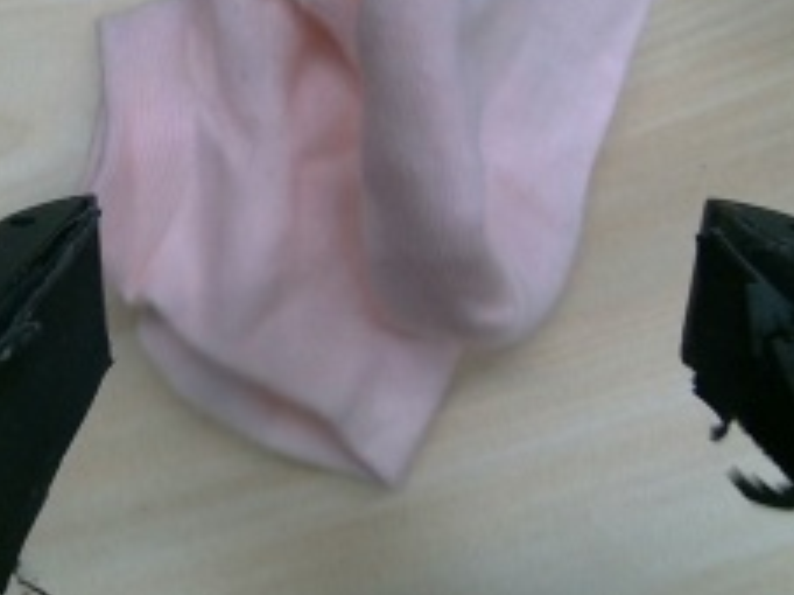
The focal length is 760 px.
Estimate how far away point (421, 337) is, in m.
0.163
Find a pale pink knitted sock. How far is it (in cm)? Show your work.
Location: (299, 148)
Edge pixels: (104, 47), (583, 190)
Apparent span = sqrt((583 - 104)^2 + (190 - 47)^2) = 500 px
Real span: about 11.3 cm
Distance = focal length * real span / apparent span = 760 * 11.3 / 500 = 17.2 cm
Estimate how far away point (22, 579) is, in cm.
15.4
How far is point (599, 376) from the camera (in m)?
0.165
